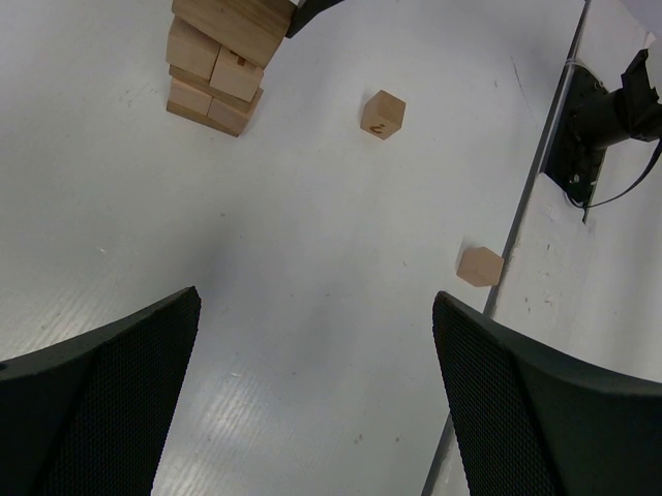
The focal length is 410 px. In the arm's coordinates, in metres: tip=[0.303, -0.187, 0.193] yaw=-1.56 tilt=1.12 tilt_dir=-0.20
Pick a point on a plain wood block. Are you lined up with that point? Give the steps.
Plain wood block: at (191, 52)
Going straight down, the gripper lands at: (227, 314)
Error right in the picture ≈ -0.047 m
Error up in the picture ≈ 0.158 m
Picture right, in the arm's axes = (cos(yaw), sin(yaw)) = (cos(-1.56), sin(-1.56)) = (0.011, -1.000)
Picture up, in the arm's axes = (-sin(yaw), cos(yaw)) = (1.000, 0.011)
Move = error right × picture right + error up × picture up = -0.047 × (0.011, -1.000) + 0.158 × (1.000, 0.011) = (0.157, 0.049) m
New position = tip + move = (0.303, -0.187) + (0.157, 0.049) = (0.460, -0.138) m
Length of the move = √(0.157² + 0.049²) = 0.164 m
Lined up (within 0.02 m)? 0.164 ≥ 0.02, so no
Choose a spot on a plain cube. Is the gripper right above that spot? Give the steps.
Plain cube: at (238, 78)
Going straight down, the gripper lands at: (227, 314)
Error right in the picture ≈ -0.017 m, after correcting for the viewing angle (in raw pixels, the point is right of the landing spot)
Error up in the picture ≈ 0.147 m
Picture right, in the arm's axes = (cos(yaw), sin(yaw)) = (cos(-1.56), sin(-1.56)) = (0.011, -1.000)
Picture up, in the arm's axes = (-sin(yaw), cos(yaw)) = (1.000, 0.011)
Move = error right × picture right + error up × picture up = -0.017 × (0.011, -1.000) + 0.147 × (1.000, 0.011) = (0.147, 0.019) m
New position = tip + move = (0.303, -0.187) + (0.147, 0.019) = (0.450, -0.168) m
Length of the move = √(0.147² + 0.019²) = 0.148 m
Lined up (within 0.02 m)? 0.148 ≥ 0.02, so no
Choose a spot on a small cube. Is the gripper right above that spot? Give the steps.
Small cube: at (385, 109)
Going straight down, the gripper lands at: (227, 314)
Error right in the picture ≈ 0.128 m
Error up in the picture ≈ 0.193 m
Picture right, in the arm's axes = (cos(yaw), sin(yaw)) = (cos(-1.56), sin(-1.56)) = (0.011, -1.000)
Picture up, in the arm's axes = (-sin(yaw), cos(yaw)) = (1.000, 0.011)
Move = error right × picture right + error up × picture up = 0.128 × (0.011, -1.000) + 0.193 × (1.000, 0.011) = (0.194, -0.126) m
New position = tip + move = (0.303, -0.187) + (0.194, -0.126) = (0.497, -0.313) m
Length of the move = √(0.194² + (-0.126)²) = 0.231 m
Lined up (within 0.02 m)? 0.231 ≥ 0.02, so no
